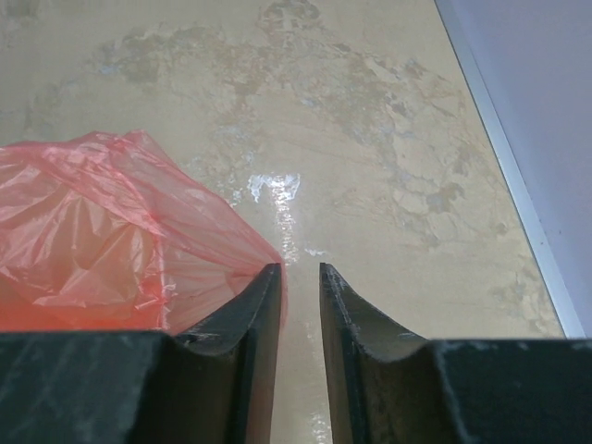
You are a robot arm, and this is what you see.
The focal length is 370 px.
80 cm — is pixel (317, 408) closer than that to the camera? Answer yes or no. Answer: Yes
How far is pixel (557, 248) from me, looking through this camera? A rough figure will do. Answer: Approximately 40 cm.
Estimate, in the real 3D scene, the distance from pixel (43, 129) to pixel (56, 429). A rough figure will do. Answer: The distance is about 51 cm.
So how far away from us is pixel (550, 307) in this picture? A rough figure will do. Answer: That's 38 cm.
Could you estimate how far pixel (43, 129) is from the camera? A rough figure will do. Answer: The camera is 43 cm from pixel (43, 129).
